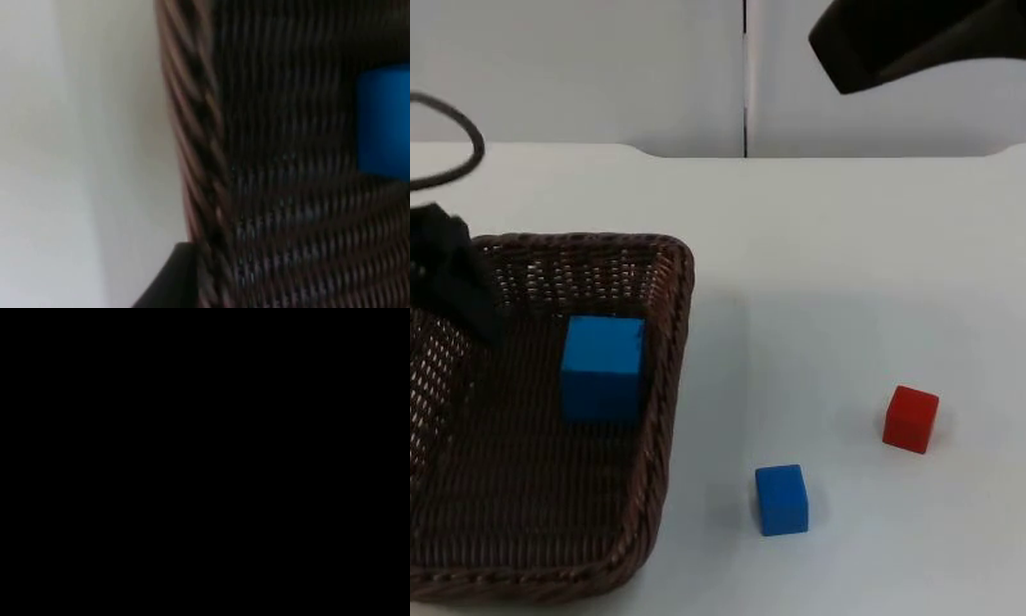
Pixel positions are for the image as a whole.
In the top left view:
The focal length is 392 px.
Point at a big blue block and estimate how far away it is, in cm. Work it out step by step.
Pixel: (383, 122)
Edges: (383, 69), (383, 175)
Apparent size = 175 - 69 = 106 px
True size ≈ 5.1 cm
Depth = focal length * true size / apparent size = 392 * 5.1 / 106 = 18.9 cm
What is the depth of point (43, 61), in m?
0.15
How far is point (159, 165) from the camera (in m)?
0.18
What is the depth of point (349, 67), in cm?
19.8
